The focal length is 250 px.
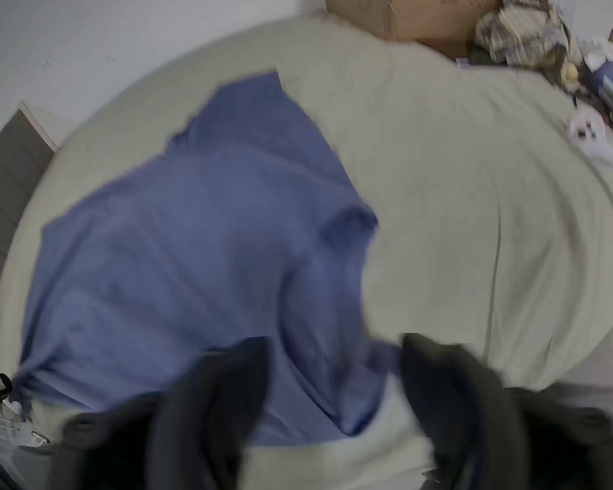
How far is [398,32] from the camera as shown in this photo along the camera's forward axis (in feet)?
1.23

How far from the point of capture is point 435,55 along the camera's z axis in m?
0.35

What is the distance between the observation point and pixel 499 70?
0.30 meters

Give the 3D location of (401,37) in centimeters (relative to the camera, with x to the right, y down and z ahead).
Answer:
(19.5, -45.8, 38.6)

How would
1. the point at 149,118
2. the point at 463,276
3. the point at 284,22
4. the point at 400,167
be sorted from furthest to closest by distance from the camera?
the point at 284,22 > the point at 149,118 > the point at 400,167 > the point at 463,276

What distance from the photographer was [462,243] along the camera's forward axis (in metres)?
0.18

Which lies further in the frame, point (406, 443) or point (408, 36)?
point (408, 36)

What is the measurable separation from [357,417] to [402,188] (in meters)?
0.20

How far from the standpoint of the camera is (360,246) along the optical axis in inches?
7.98

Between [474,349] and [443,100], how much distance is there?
32.1 cm

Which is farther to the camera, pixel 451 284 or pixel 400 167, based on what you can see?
pixel 400 167

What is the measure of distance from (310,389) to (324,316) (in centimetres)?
6.2

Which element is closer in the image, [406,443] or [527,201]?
[406,443]

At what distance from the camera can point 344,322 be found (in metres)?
0.18

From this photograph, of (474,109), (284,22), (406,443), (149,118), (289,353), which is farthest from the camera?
(284,22)

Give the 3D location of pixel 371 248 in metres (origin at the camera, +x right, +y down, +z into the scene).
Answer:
(0.053, 0.003, 0.200)

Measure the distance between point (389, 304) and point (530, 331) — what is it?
0.12 m

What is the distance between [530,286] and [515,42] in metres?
0.47

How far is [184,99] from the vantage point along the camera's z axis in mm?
450

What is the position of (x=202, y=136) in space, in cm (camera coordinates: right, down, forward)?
(-17.1, -17.0, 35.5)

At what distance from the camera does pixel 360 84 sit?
324 millimetres

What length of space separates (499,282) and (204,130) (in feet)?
1.43

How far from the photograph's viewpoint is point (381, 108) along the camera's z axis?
0.28 meters
